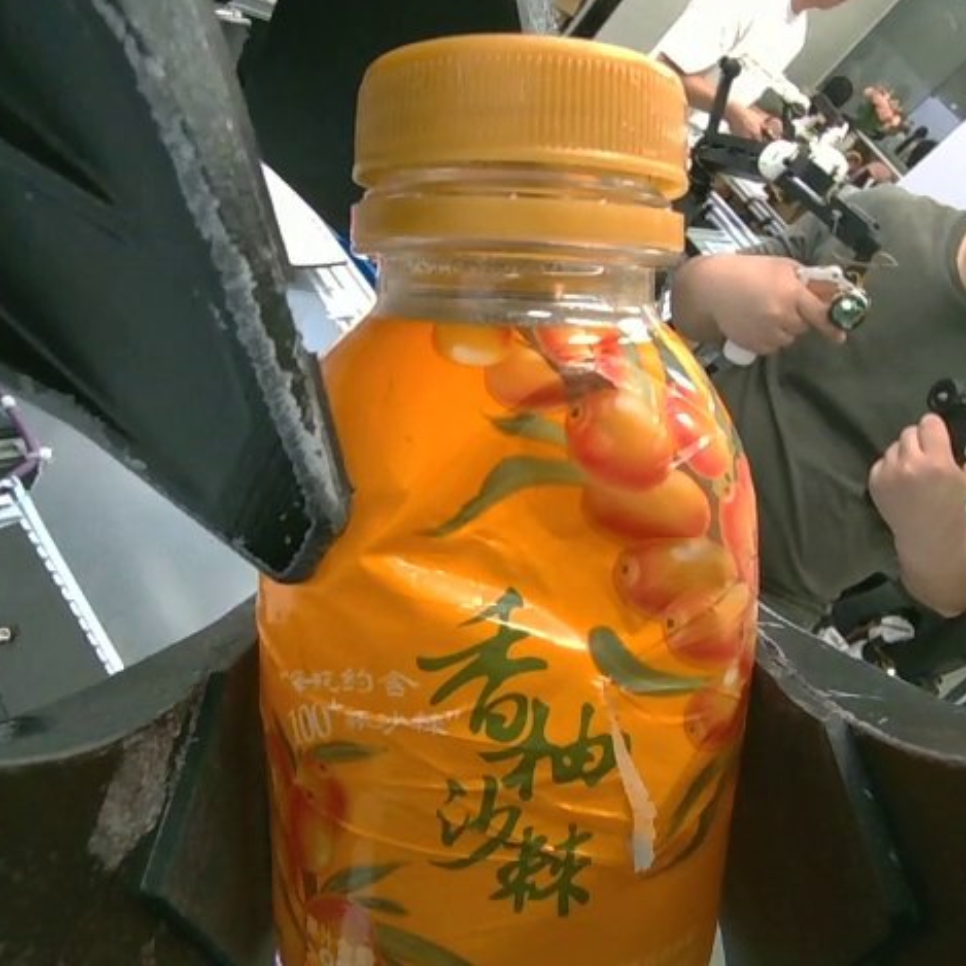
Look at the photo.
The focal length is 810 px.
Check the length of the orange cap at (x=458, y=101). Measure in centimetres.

3.8 centimetres

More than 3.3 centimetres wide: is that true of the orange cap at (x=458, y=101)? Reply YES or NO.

NO

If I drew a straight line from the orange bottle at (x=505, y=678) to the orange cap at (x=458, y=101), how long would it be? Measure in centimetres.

6.2 centimetres

